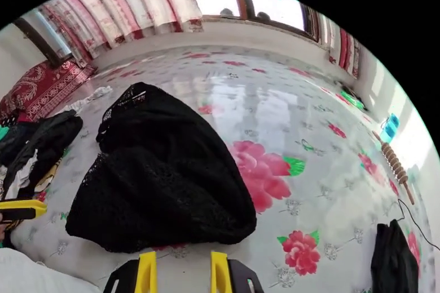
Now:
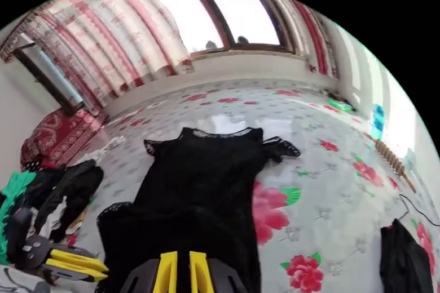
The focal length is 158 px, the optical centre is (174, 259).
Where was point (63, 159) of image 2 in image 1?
[41, 113]
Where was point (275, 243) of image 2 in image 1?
[274, 213]
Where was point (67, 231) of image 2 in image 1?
[36, 189]
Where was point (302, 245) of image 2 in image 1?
[301, 220]
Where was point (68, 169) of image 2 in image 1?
[44, 120]
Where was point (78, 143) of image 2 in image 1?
[59, 95]
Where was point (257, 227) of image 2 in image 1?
[255, 192]
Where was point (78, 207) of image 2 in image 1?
[50, 160]
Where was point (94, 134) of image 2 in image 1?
[78, 86]
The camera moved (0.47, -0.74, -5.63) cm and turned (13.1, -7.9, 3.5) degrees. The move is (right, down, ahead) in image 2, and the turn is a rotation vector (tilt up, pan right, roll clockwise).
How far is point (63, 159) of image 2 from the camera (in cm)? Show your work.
In image 1: (41, 113)
Lens distortion: too large to triangulate
Estimated depth ≈ 138.2 cm
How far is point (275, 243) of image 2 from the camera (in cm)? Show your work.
In image 1: (274, 213)
Lens distortion: too large to triangulate
Estimated depth ≈ 31.9 cm
